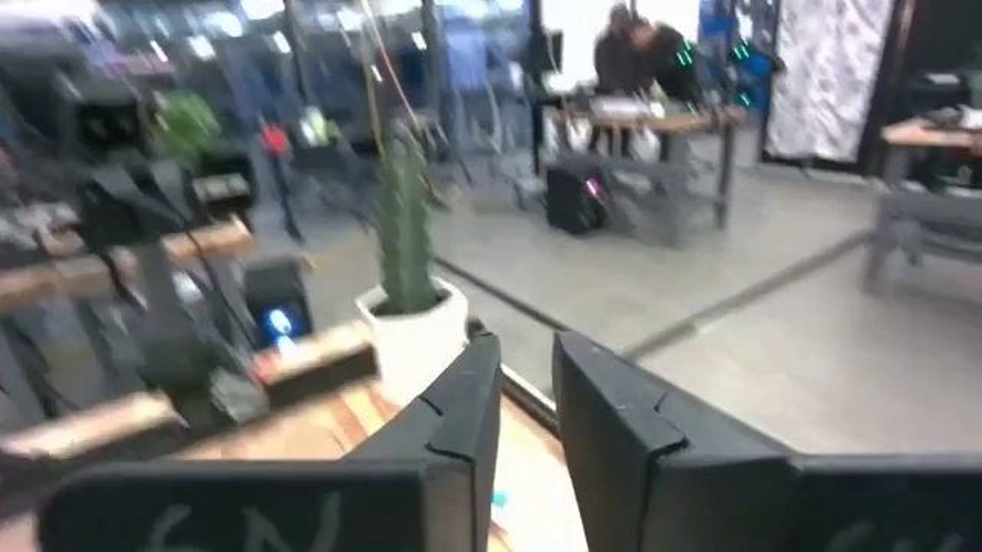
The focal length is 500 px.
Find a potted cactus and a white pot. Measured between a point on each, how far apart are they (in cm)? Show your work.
Potted cactus: at (415, 308), depth ~ 66.3 cm
White pot: at (421, 339), depth ~ 63.9 cm
Difference across the image ~ 3.9 cm
Depth difference = 66.3 - 63.9 = 2.4 cm
Distance = sqrt(difference across the image**2 + depth difference**2) = sqrt(3.9**2 + 2.4**2) = 4.6 cm
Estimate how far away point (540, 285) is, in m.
3.02
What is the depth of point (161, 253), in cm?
63.7
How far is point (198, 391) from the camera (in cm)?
65.0
